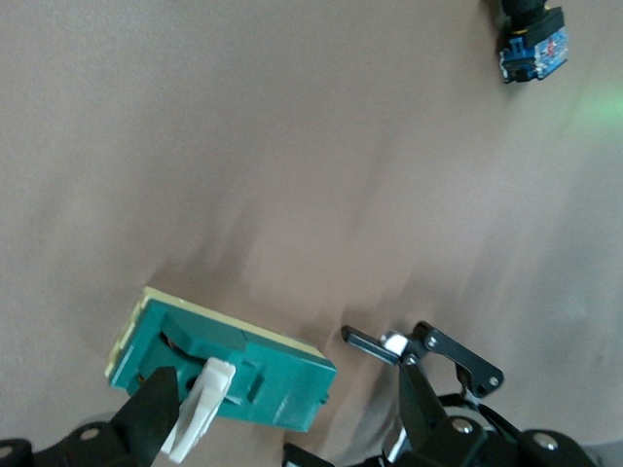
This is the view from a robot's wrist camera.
Input: Horizontal and vertical move so the jaws point at the white toggle at (200, 408)? Reply in plain English.
Output: Move 34 mm left and 6 mm down to align with the white toggle at (200, 408).
